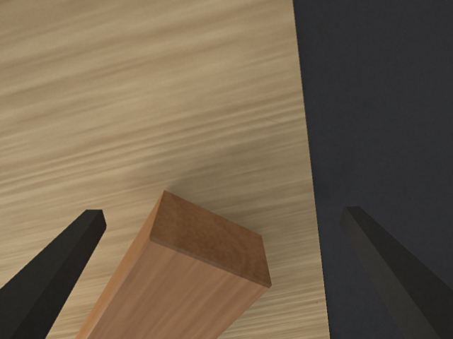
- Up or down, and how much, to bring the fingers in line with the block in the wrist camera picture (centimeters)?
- About 1.3 cm down.
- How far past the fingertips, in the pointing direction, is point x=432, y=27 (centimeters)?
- Approximately 1.2 cm.
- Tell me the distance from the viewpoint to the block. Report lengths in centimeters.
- About 9.8 cm from the camera.
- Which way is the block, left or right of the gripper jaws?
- Left!
